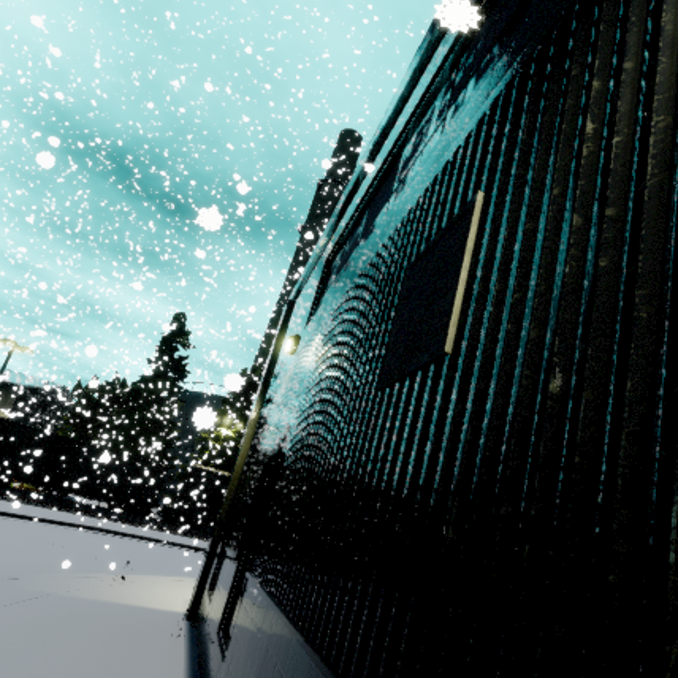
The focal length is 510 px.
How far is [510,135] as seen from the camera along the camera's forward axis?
2.83 m

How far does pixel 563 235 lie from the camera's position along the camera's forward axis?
193cm

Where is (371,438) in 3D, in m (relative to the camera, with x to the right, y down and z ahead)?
(0.23, 0.66, 3.31)

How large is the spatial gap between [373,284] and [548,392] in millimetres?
3368

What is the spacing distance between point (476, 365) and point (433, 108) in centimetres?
446

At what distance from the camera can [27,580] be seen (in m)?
10.5

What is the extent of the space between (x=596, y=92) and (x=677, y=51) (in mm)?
423

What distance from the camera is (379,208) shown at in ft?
22.7

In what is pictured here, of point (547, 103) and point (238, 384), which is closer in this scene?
point (547, 103)

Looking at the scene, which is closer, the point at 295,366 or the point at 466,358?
the point at 466,358

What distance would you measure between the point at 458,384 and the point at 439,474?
432mm

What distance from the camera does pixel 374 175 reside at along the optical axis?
289 inches

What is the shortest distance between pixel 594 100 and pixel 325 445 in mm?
3294

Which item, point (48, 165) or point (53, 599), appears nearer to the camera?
point (48, 165)

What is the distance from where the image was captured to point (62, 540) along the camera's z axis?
19.5 metres

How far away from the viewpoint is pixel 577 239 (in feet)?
5.98

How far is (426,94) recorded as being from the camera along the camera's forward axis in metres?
5.89

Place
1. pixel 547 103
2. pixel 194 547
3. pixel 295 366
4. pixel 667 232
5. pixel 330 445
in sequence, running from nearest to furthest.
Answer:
pixel 667 232, pixel 547 103, pixel 330 445, pixel 295 366, pixel 194 547

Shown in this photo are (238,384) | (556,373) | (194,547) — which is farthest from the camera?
(194,547)

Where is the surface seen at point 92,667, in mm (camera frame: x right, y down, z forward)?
(-3259, 4387, 6572)

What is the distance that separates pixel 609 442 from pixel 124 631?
9731 millimetres

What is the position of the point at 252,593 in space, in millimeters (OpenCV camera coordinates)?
(-933, 2805, 5407)

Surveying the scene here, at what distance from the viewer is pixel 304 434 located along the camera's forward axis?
5.65 meters
